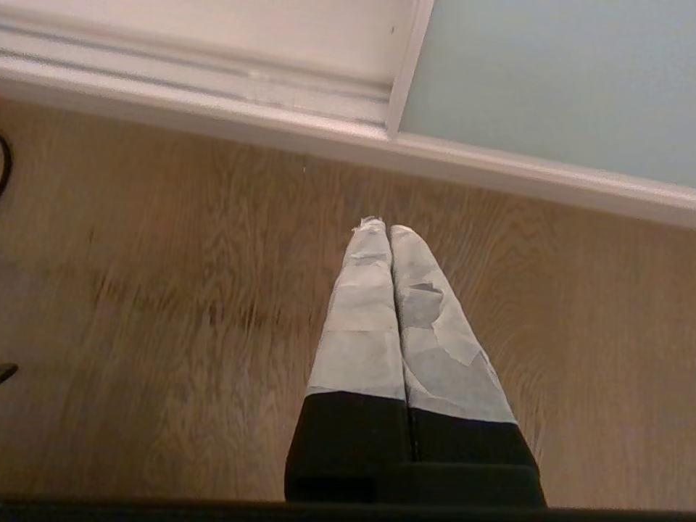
- the surface at (36, 96) → the sliding wardrobe door located at (602, 88) length: 77 centimetres
- Euclidean the surface at (545, 25)–the surface at (97, 433): 69 centimetres
- the surface at (97, 433) vs the sliding wardrobe door located at (602, 88) closest: the sliding wardrobe door located at (602, 88)
- depth of the surface at (409, 159): 69 centimetres
